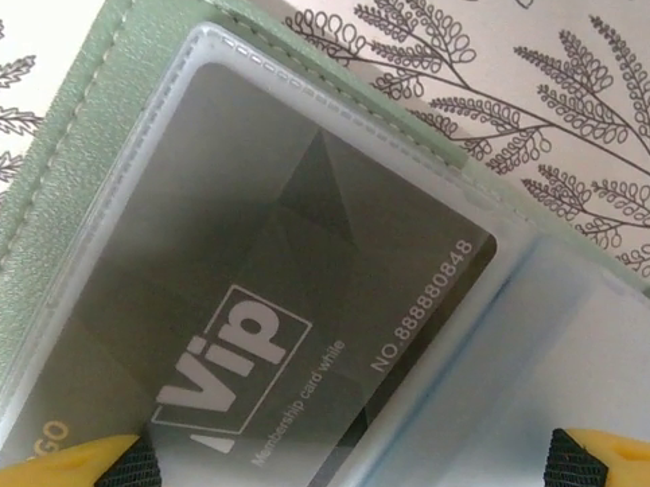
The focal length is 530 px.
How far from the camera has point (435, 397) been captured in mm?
93

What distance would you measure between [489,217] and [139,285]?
5.8 cm

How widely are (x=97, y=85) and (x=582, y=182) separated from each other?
83 millimetres

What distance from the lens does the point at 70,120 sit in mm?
83

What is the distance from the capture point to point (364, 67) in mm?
86

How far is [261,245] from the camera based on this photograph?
0.277ft

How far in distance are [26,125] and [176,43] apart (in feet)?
0.090

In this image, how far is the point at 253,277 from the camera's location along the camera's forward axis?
0.085 metres

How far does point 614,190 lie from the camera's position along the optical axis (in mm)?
93

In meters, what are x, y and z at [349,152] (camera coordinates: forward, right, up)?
(0.083, 0.004, 0.014)

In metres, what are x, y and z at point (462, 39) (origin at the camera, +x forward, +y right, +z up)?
(0.086, 0.022, 0.033)

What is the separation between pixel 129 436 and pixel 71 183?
0.043m

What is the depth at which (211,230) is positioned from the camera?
84 mm

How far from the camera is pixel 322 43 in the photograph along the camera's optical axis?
8.4 cm
